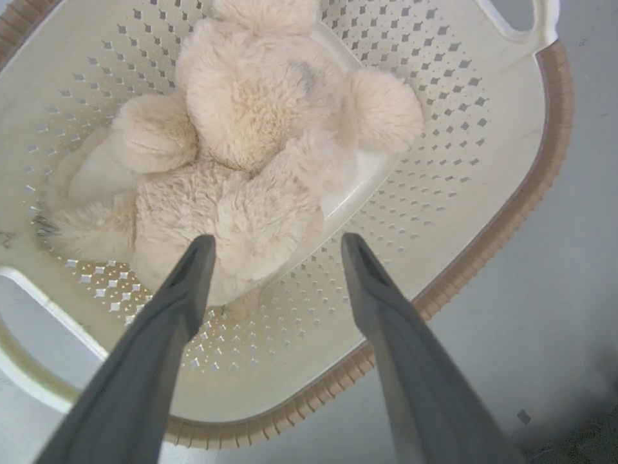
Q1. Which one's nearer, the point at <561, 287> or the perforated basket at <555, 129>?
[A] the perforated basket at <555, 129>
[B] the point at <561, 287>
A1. A

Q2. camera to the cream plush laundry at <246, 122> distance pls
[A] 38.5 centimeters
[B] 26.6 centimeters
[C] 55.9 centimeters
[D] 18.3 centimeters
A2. D

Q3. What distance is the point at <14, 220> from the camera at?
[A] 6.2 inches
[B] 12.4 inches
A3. A

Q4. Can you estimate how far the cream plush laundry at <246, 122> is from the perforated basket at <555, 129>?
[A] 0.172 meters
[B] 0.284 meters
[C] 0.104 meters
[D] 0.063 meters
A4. A

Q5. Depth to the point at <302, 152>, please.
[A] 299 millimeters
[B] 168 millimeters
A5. B

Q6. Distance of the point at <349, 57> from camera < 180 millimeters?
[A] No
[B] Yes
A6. A

